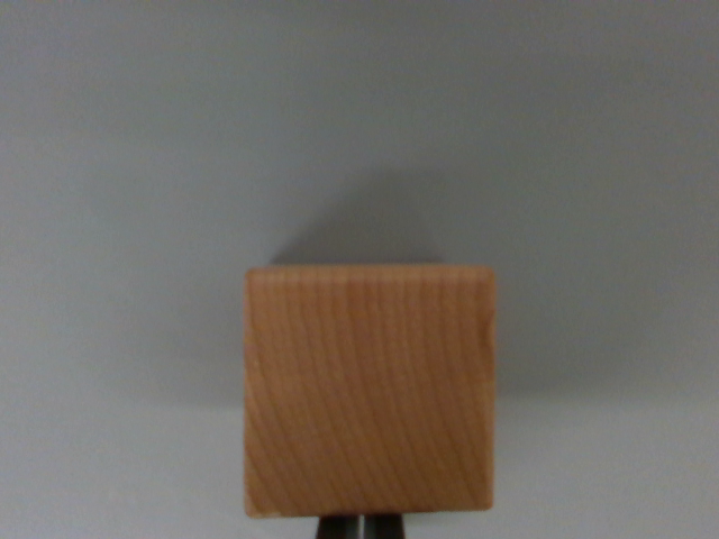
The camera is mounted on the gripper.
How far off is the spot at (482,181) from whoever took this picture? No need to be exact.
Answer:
Roughly 16 cm from the viewpoint.
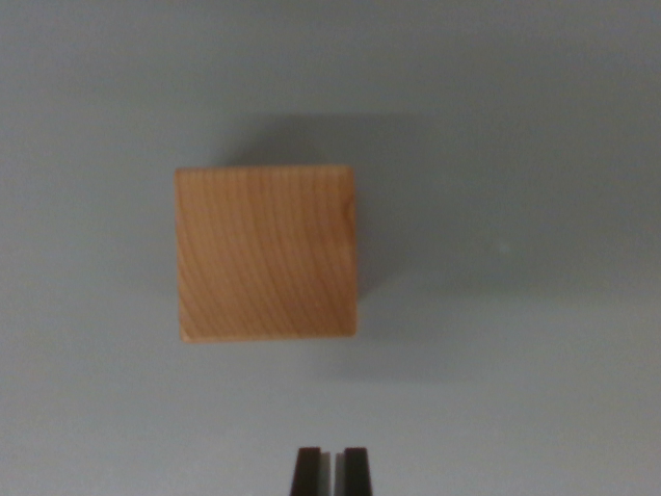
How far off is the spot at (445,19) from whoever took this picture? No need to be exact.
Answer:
Roughly 20 cm from the viewpoint.
